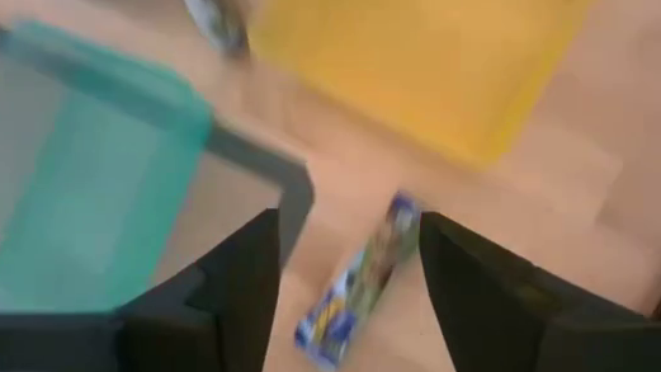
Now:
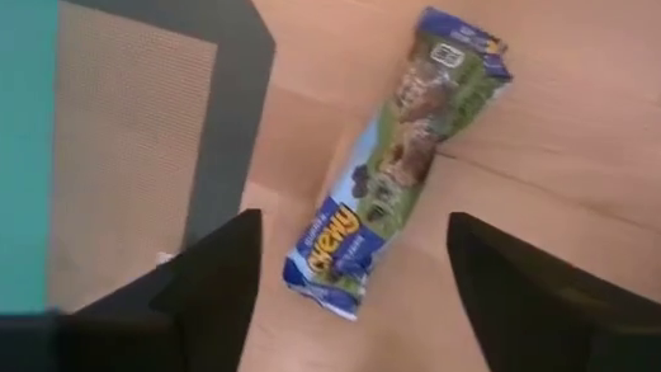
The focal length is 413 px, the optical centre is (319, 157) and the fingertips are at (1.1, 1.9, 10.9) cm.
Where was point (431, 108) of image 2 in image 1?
[392, 245]
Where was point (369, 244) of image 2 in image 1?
[350, 320]
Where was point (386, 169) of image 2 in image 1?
[365, 276]
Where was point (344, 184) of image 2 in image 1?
[341, 280]
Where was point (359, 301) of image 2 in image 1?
[339, 361]
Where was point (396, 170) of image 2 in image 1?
[370, 277]
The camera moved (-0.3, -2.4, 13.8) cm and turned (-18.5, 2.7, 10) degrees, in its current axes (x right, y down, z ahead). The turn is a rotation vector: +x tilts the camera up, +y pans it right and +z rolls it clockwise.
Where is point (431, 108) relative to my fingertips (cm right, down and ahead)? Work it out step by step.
Match in image 1: (392, 245)
Lens distortion: small
Without the rotation = (392, 245) rotated by (18.5, -2.7, -10) degrees = (374, 99)
Shift in x = 374 − 431 = -57 px
Pixels from centre = 374 − 319 = 55 px
Depth = (focal length × move right − pixels from centre × move ahead) / shift = (413 × (-0.3) − 55 × 13.8) / (-57) = (-123.9 − 759) / (-57) = -882.9 / (-57) = 15.5 cm
Right of the camera = (x − centre x) × depth / focal length = (431 − 319) × 15.5 / 413 = 4.2 cm
Down from the camera = (y − centre y) × depth / focal length = (108 − 157) × 15.5 / 413 = -1.8 cm
From the fingertips = (right, down, depth) − fingertips = (4.2, -1.8, 15.5) − (1.1, 1.9, 10.9) = (3.1, -3.7, 4.6) cm
Would closing now pinch that exact spot? no
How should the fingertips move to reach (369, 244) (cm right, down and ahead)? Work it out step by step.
Match in image 1: (350, 320)
Lens distortion: small
Without the rotation = (350, 320) rotated by (18.5, -2.7, -10) degrees = (344, 174)
Shift in y = 174 − 244 = -70 px
Pixels from centre = 174 − 157 = 17 px
Depth = (focal length × move down − pixels from centre × move ahead) / shift = (413 × (-2.4) − 17 × 13.8) / (-70) = (-991.2 − 234.6) / (-70) = -1225.8 / (-70) = 17.5 cm
Right of the camera = (x − centre x) × depth / focal length = (369 − 319) × 17.5 / 413 = 2.1 cm
Down from the camera = (y − centre y) × depth / focal length = (244 − 157) × 17.5 / 413 = 3.7 cm
From the fingertips = (right, down, depth) − fingertips = (2.1, 3.7, 17.5) − (1.1, 1.9, 10.9) = (1.0, 1.8, 6.6) cm
Would closing now pinch that exact spot? no
